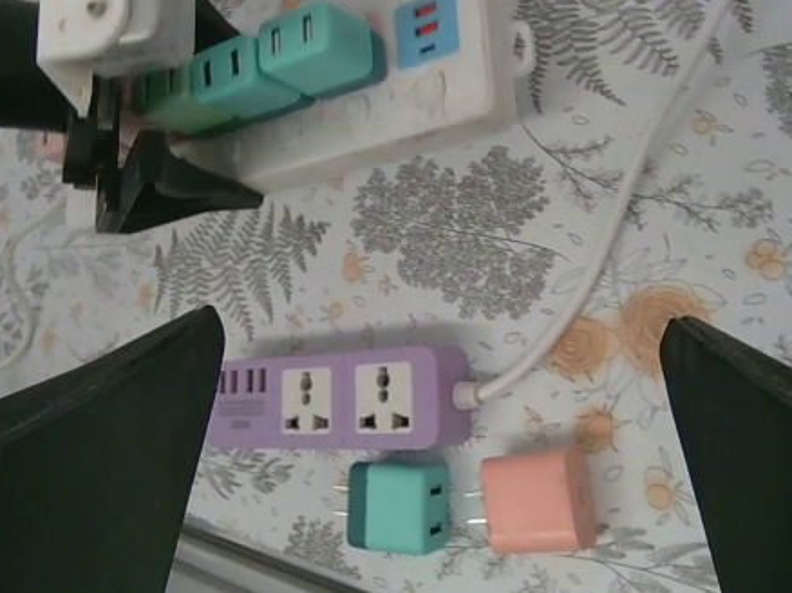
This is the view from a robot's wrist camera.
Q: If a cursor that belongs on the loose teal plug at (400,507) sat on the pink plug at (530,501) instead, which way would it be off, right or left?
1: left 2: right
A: 2
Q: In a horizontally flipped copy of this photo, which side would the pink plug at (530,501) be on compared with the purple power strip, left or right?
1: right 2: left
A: 2
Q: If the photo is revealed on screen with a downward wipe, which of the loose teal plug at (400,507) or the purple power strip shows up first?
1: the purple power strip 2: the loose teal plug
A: 1
